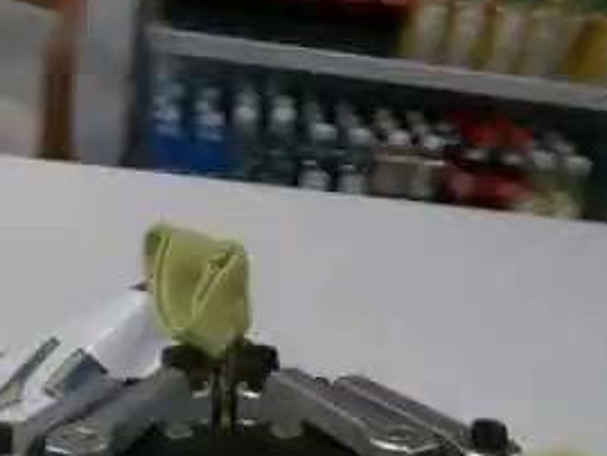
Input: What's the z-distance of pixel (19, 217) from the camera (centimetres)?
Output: 52.0 centimetres
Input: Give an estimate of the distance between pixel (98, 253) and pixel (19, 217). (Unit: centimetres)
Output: 7.2 centimetres
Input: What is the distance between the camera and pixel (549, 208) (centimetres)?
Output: 156.5 centimetres
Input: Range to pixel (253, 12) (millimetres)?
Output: 1328 millimetres
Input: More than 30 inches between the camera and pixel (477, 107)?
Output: yep
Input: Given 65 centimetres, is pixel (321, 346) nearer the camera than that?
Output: yep
